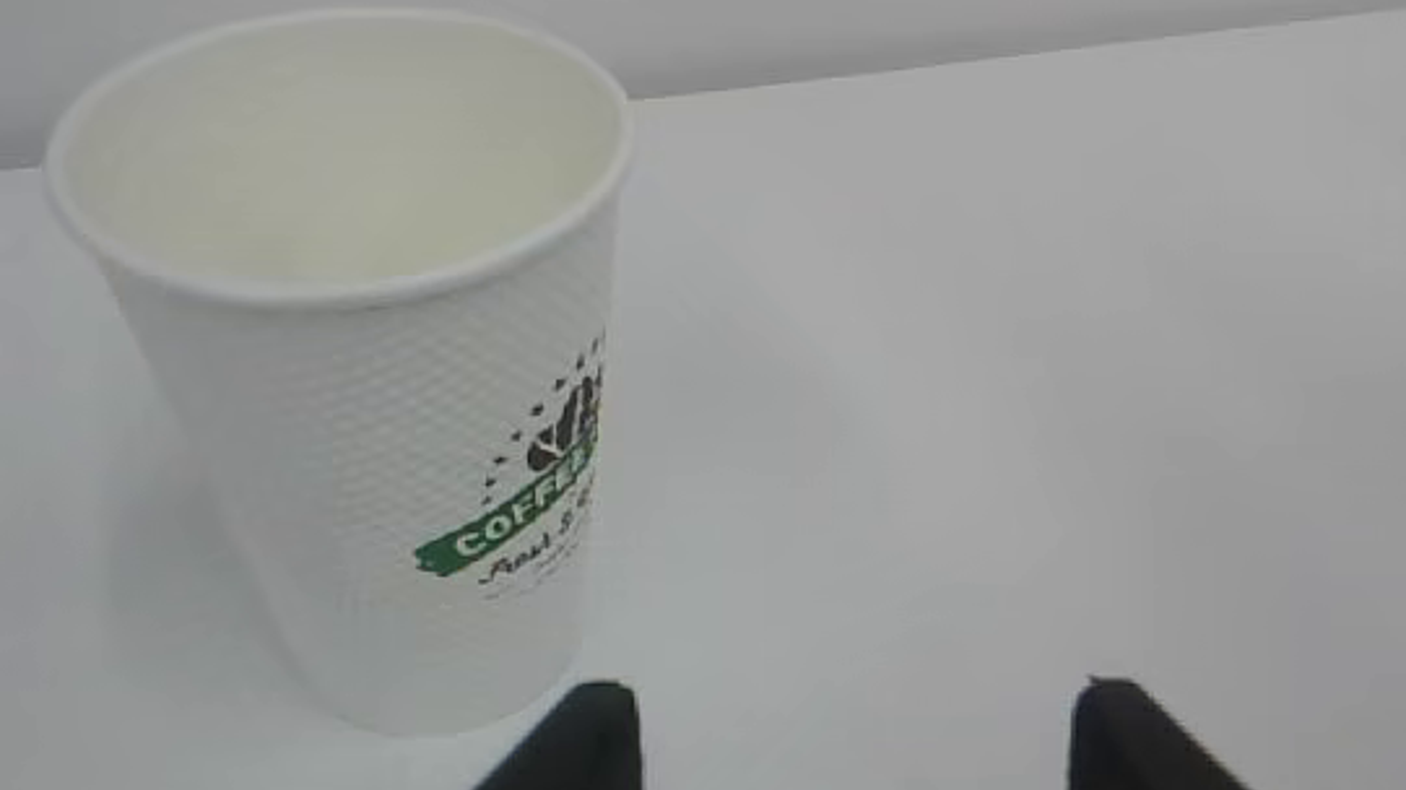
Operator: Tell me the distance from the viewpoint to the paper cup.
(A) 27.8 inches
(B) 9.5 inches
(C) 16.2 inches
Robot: (B) 9.5 inches
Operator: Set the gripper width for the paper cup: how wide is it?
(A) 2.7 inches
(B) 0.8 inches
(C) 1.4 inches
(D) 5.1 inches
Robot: (A) 2.7 inches
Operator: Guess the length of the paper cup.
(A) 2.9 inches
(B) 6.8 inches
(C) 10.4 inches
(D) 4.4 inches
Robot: (D) 4.4 inches
